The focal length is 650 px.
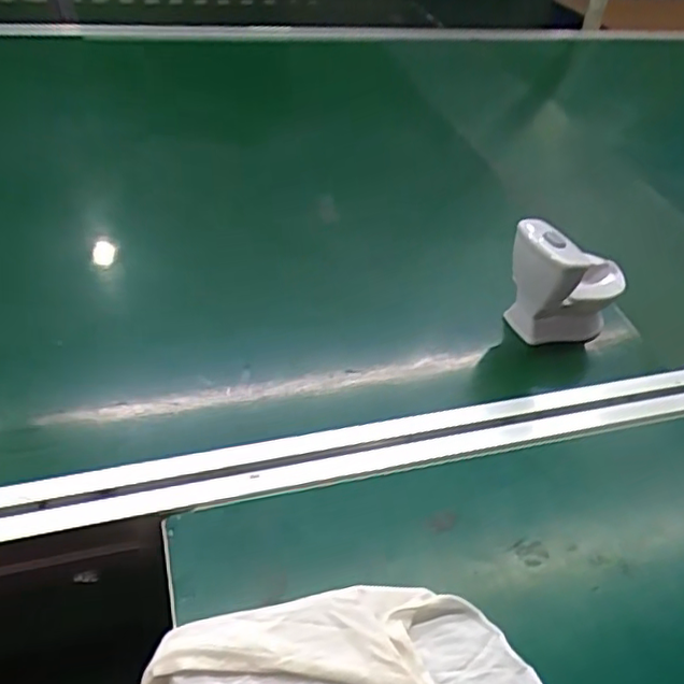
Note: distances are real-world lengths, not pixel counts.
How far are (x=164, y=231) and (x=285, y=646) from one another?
0.577m

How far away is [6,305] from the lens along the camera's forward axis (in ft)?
2.686

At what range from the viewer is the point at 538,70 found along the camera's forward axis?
1.070m

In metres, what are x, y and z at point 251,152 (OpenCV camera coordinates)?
(-0.110, -0.229, 0.783)

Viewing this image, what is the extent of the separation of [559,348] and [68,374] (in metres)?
0.684

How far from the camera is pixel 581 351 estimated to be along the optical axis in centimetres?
57.8

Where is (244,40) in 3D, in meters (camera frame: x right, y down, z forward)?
(-0.137, -0.425, 0.915)

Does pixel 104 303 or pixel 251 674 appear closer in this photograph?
pixel 251 674

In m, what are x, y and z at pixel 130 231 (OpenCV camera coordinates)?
(-0.254, -0.133, 0.781)

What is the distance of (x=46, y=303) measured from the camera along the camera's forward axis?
81.9 cm

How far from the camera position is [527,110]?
0.957m

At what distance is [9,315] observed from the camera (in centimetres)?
83.0

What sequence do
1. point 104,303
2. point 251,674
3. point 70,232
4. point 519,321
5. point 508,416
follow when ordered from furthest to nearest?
point 104,303
point 70,232
point 519,321
point 508,416
point 251,674

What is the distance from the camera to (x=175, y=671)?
33.3cm

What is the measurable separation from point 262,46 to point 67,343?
50.9 cm

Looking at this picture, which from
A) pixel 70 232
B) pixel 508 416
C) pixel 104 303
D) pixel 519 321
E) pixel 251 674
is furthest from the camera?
pixel 104 303

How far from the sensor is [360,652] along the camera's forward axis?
346mm

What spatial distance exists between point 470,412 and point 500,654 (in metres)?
0.175

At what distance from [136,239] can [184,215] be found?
6.6 cm

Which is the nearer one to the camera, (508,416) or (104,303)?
(508,416)

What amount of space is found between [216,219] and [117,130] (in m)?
0.166

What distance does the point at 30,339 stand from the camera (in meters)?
0.860

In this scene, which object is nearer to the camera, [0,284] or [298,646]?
[298,646]
